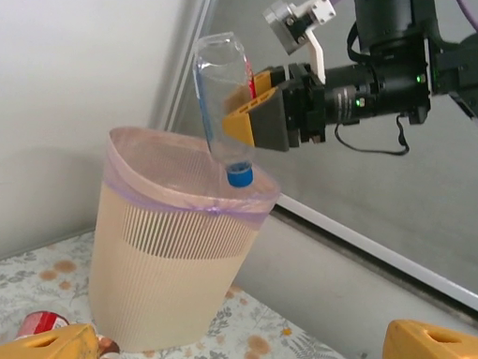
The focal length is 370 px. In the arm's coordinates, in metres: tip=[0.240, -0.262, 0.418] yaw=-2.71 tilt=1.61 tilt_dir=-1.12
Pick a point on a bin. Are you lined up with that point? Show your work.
Bin: pixel (162, 278)
Where the gripper would land if lowered straight down: below the image
Offset right in the image ≈ -0.030 m
Offset up in the image ≈ 0.363 m
Image right, in the arm's axes = (cos(yaw), sin(yaw)) = (cos(-2.71), sin(-2.71)) = (-0.908, -0.418)
Image up, in the arm's axes = (-sin(yaw), cos(yaw)) = (0.418, -0.908)
Move = offset right × image right + offset up × image up = -0.030 × (-0.908, -0.418) + 0.363 × (0.418, -0.908) = (0.179, -0.317) m
Target = tip + move = (0.240, -0.262) + (0.179, -0.317) = (0.419, -0.579) m
Length of the move = √(0.179² + (-0.317)²) = 0.364 m
Lined up (within 0.02 m)? 0.364 ≥ 0.02, so no
